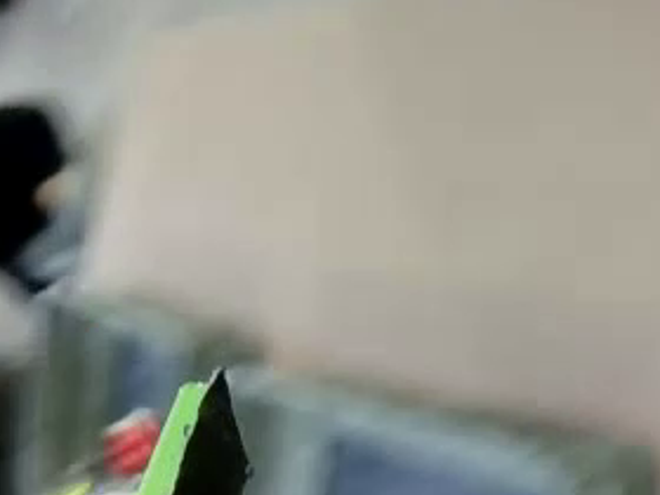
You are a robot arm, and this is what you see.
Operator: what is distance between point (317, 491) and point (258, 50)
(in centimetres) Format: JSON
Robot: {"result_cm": 38.4}
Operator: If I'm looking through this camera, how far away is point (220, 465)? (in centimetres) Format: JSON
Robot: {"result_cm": 14.0}
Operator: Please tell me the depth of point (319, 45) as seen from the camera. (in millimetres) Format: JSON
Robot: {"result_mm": 680}
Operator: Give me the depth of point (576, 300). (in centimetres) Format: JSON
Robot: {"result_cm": 45.6}
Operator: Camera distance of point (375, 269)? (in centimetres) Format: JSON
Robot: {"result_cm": 58.7}
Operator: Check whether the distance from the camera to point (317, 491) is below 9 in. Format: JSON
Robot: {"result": false}
